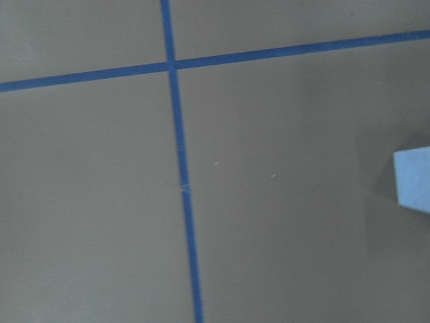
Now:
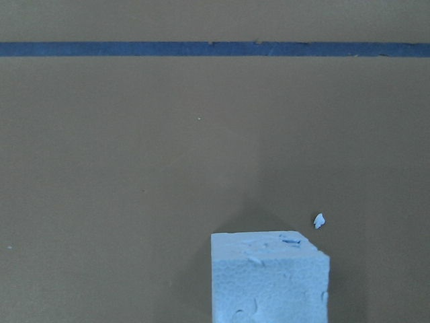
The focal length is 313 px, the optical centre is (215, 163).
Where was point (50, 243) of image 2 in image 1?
[297, 170]
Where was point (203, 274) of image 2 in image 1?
[390, 177]
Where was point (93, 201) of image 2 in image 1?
[320, 141]
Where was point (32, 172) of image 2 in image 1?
[281, 128]
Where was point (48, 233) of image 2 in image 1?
[295, 164]
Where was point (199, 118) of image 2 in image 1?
[378, 83]
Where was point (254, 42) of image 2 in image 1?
[406, 33]
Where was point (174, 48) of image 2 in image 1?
[358, 42]
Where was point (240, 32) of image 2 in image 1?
[397, 28]
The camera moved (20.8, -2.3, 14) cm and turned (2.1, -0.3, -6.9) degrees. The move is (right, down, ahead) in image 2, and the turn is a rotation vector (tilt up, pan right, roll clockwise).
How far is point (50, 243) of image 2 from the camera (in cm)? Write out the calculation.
In image 1: (297, 170)
Lens distortion: small
With the camera's turn undone = (297, 170) rotated by (-2.1, 0.3, 6.9) degrees = (297, 191)
Disparity in x = 297 - 50 = 247 px
Pixels from centre = 297 - 215 = 82 px
Depth = (focal length · move right - pixels from centre · move ahead) / disparity = (313 · 20.8 - 82 · 14) / 247 = (6510.4 - 1148) / 247 = 5362.4 / 247 = 21.7 cm
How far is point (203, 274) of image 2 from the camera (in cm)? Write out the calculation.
In image 1: (390, 177)
Lens distortion: small
With the camera's turn undone = (390, 177) rotated by (-2.1, 0.3, 6.9) degrees = (389, 210)
Disparity in x = 389 - 203 = 186 px
Pixels from centre = 389 - 215 = 174 px
Depth = (focal length · move right - pixels from centre · move ahead) / disparity = (313 · 20.8 - 174 · 14) / 186 = (6510.4 - 2436) / 186 = 4074.4 / 186 = 21.9 cm
